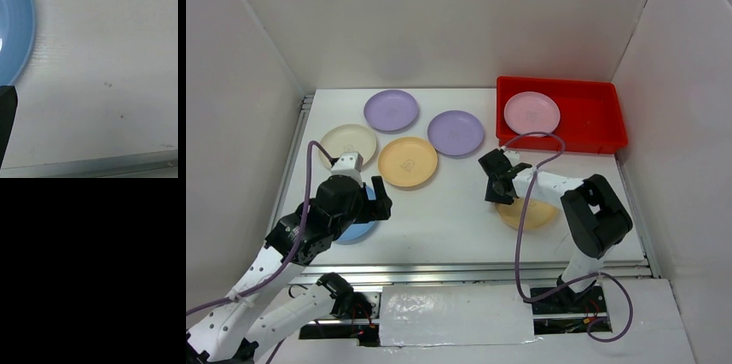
1. Estimate depth: the surface at (93, 159).
361 millimeters from the camera.
2. How far is the surface at (14, 131) from where the picture was taken?
Depth: 346 millimeters.
3. If I'm looking through this camera, how far away is the surface at (155, 124)?
That's 369 millimeters.
4. Please tell me the depth of the surface at (93, 37) as seen from the camera.
The camera is 353 millimeters from the surface at (93, 37).
